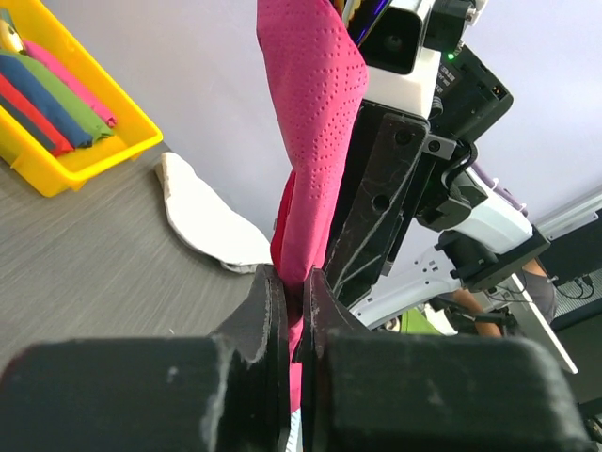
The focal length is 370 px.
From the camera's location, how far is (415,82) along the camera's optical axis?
181 mm

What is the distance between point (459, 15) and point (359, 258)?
0.12 m

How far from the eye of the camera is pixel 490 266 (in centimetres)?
49.2

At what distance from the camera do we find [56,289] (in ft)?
1.35

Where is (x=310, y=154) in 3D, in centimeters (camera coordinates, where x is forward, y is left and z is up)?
(10.4, -0.3, 2.1)

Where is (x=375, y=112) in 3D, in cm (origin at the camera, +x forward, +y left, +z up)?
(18.0, -3.6, 5.6)

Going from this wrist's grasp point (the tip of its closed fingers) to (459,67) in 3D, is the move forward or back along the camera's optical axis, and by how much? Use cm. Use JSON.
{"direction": "forward", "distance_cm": 7.9}

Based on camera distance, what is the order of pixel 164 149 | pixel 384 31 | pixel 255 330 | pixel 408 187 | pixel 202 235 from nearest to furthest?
pixel 255 330, pixel 384 31, pixel 408 187, pixel 202 235, pixel 164 149

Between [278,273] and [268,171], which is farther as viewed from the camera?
[268,171]

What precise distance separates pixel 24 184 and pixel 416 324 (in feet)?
3.17

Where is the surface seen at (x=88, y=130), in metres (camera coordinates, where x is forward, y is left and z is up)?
(0.549, 0.319, 0.146)

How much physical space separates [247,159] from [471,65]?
0.62 m

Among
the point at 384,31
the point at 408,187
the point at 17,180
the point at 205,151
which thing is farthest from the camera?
the point at 205,151

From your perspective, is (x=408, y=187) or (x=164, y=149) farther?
(x=164, y=149)

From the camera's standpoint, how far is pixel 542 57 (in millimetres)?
656

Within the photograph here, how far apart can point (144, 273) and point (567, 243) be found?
932 mm

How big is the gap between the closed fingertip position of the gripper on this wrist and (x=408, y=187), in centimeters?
9.5

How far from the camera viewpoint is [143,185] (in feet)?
2.06

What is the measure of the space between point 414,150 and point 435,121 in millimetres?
87

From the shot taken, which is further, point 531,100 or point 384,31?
point 531,100

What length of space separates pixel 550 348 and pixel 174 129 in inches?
42.71

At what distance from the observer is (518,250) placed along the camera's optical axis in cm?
47.1

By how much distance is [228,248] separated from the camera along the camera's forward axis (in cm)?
65.8

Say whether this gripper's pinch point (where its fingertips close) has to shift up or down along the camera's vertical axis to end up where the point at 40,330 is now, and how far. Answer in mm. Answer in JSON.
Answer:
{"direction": "down", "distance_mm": 87}

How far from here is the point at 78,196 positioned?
50.8 cm

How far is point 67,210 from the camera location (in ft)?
1.58

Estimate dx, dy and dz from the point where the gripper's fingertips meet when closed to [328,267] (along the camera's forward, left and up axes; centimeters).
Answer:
(2.6, -1.6, -0.1)
